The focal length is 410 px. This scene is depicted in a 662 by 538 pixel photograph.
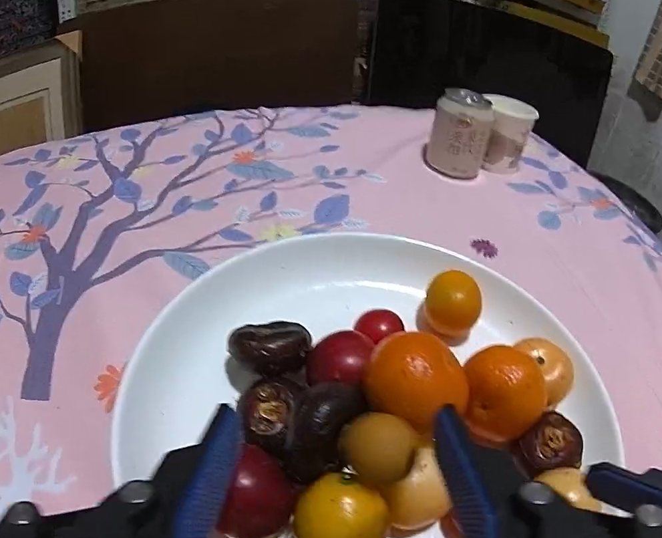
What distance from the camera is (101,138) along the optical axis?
450 millimetres

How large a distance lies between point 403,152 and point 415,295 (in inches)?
10.02

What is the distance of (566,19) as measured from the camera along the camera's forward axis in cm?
116.3

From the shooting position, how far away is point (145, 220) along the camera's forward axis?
1.072ft

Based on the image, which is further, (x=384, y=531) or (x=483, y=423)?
(x=483, y=423)

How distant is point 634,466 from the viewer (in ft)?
0.602

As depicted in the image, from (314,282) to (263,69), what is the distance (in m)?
1.062

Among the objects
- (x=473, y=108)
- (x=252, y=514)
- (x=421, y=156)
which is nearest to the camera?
(x=252, y=514)

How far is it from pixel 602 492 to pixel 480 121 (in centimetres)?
37.7

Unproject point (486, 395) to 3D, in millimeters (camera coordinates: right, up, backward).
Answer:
(71, -56, -170)

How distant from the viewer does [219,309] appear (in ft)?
0.741

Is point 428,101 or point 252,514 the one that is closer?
point 252,514

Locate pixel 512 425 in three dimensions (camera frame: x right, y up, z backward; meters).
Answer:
(0.086, -0.072, -0.169)

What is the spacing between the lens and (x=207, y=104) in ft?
3.685

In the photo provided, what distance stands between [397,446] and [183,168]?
0.362 meters

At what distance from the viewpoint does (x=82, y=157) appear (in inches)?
16.30

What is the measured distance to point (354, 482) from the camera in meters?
0.134

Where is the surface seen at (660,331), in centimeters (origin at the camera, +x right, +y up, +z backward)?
(28.6, -4.6, -26.9)

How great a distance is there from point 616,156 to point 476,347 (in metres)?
1.654

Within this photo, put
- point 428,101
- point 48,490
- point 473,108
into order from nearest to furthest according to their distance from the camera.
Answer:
1. point 48,490
2. point 473,108
3. point 428,101

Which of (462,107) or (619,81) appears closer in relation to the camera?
(462,107)

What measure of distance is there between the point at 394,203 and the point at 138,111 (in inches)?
39.99

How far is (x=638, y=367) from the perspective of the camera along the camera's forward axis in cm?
24.3
